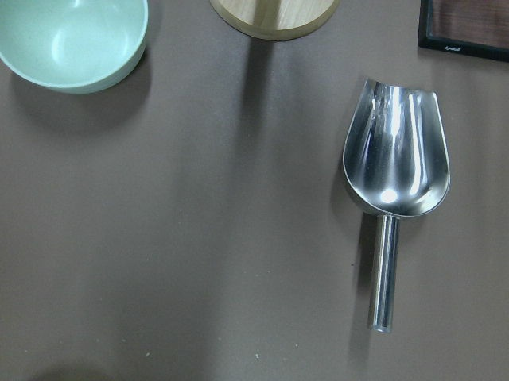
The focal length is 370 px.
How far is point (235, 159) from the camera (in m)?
0.360
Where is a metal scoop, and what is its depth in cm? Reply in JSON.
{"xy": [394, 154], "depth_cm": 34.6}
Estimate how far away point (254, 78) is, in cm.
37.4
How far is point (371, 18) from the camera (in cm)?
39.2
